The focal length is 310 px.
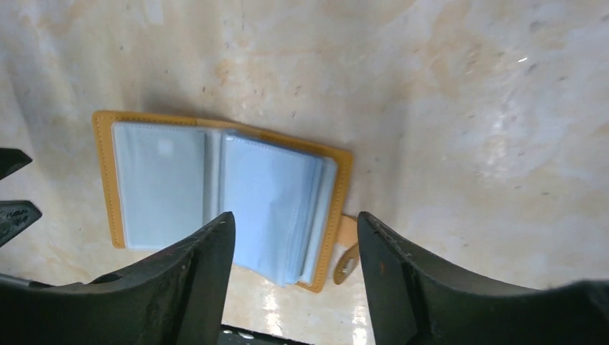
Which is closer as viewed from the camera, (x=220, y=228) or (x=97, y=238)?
(x=220, y=228)

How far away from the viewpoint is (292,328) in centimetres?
24.7

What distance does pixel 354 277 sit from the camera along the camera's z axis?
0.211m

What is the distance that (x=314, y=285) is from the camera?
0.720 feet

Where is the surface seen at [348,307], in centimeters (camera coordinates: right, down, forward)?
(3.1, 9.5, 22.2)

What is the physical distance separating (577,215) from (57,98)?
34.7 centimetres

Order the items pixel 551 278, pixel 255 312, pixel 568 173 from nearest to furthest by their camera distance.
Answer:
pixel 568 173, pixel 551 278, pixel 255 312

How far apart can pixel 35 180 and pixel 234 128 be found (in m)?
0.218

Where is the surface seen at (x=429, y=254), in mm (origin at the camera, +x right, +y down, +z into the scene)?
(37, 24, 93)

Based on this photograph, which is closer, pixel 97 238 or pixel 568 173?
pixel 568 173

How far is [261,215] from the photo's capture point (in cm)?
20.3

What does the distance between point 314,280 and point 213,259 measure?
0.402ft

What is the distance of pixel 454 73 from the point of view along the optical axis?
15.1cm

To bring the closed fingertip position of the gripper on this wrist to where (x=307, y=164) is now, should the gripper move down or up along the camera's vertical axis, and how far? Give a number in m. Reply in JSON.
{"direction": "up", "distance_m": 0.027}

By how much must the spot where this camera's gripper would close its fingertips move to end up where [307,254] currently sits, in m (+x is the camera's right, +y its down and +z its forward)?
(0.006, 0.033, 0.058)

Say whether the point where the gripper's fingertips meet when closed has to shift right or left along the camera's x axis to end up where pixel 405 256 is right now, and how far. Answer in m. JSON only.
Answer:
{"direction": "right", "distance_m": 0.033}

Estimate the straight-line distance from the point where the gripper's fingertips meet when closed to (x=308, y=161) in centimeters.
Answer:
4.2

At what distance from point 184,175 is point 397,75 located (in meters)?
0.141

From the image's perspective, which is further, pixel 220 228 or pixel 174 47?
pixel 174 47

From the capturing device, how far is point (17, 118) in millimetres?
256

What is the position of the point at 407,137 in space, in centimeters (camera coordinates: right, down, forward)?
(5.6, -2.0, 16.8)

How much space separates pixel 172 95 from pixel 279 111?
75 mm

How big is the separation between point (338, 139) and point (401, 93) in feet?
0.139

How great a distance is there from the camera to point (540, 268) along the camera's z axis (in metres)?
0.172

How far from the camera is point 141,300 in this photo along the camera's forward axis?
2.41 inches

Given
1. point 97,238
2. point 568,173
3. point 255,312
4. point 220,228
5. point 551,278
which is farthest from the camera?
point 97,238

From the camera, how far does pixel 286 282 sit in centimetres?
21.2
